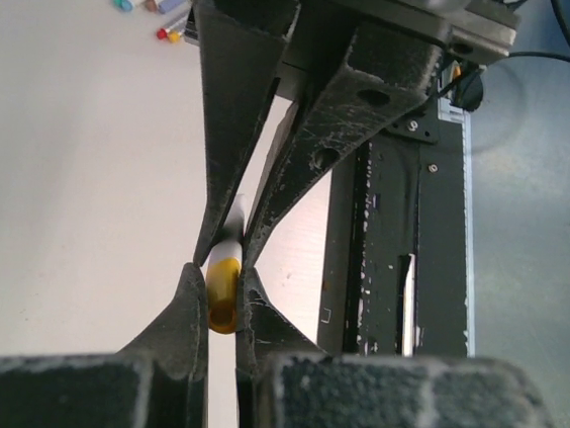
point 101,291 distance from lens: 367 millimeters.
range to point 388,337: 440 millimeters.
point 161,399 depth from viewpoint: 39 millimeters.
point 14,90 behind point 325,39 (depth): 281 millimeters.
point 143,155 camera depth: 416 millimeters.
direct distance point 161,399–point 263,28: 82 millimeters.
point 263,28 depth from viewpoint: 96 millimeters.
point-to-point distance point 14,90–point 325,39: 399 millimeters.
